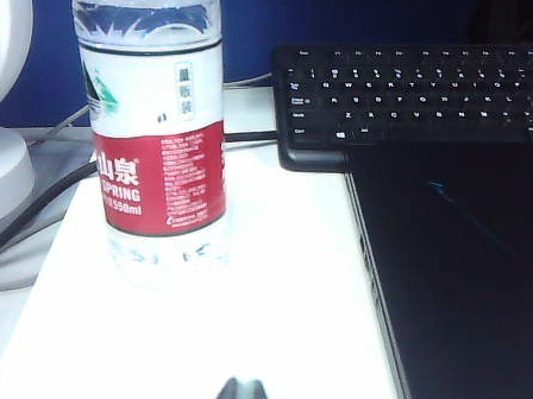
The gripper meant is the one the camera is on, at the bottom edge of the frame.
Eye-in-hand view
[request] What is the depth gap between the gripper fingertips and the separate black Logitech keyboard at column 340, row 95, along the approach direction only? [cm]
[reply] 36.7 centimeters
[request] lateral offset of the separate black Logitech keyboard from the end effector's fingertips. [cm]
[reply] 4.3 centimeters right
